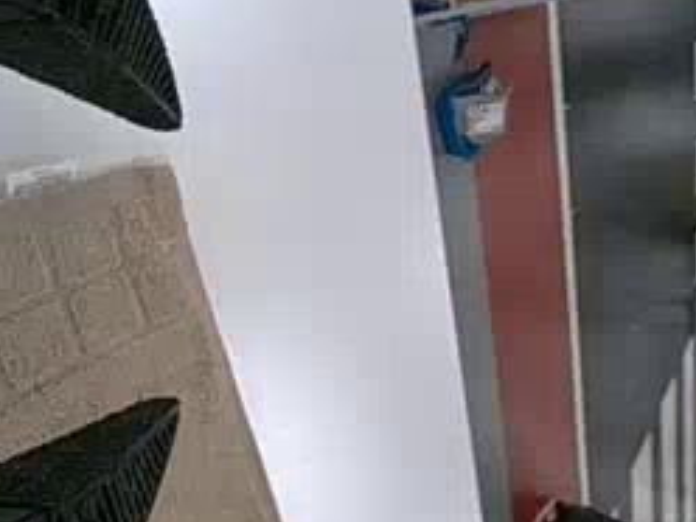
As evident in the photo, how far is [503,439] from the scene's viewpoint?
8.098ft

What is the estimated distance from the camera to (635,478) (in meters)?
4.161

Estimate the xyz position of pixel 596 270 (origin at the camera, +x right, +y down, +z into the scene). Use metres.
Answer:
(1.402, 0.055, 3.298)

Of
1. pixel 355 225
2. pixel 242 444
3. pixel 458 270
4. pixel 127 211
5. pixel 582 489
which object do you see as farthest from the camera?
pixel 582 489

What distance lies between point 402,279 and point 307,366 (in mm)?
105

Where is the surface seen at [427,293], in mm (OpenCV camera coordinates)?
(61, 24, 455)

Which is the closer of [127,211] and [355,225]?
[127,211]

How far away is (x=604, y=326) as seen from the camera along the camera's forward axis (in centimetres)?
346.2

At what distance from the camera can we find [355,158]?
0.385 metres

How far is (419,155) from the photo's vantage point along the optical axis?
1.437 ft

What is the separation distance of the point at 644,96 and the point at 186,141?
4.374 meters

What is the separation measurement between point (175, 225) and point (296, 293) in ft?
0.285

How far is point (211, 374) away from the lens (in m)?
0.308

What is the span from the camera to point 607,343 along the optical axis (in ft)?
11.623

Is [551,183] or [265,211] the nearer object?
[265,211]

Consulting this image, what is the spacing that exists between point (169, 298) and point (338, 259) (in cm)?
11.8

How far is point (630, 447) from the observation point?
13.142 ft
